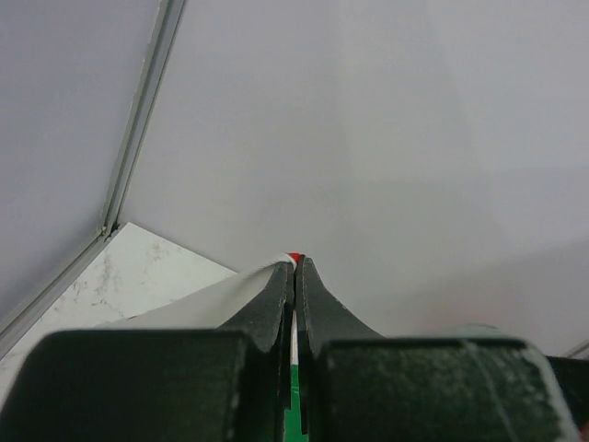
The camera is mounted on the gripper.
Report the depth value at the spot at pixel (437,220).
A. 3675 mm
B. 1684 mm
C. 771 mm
=> C. 771 mm
Tell me how much more distant the spot at pixel (384,248) is than the spot at pixel (536,107).
A. 195 mm
B. 317 mm
=> A. 195 mm
Tell me the distance from the viewpoint to the spot at pixel (340,213).
A. 360 mm
B. 784 mm
=> B. 784 mm
What is the distance between the camera and the spot at pixel (86,304)?
A. 1108 mm
B. 651 mm
=> B. 651 mm
I need to know: is the spot at pixel (115,236) over 500 mm from the camera?
A. No
B. Yes
=> B. Yes
How far is the spot at pixel (91,240) from me, looking through this camera?
A. 395 mm
B. 791 mm
C. 1586 mm
D. 3177 mm
=> B. 791 mm
Length of the straight line joining the spot at pixel (536,107) and the spot at pixel (437,220)?
A. 454 mm
B. 273 mm
=> B. 273 mm
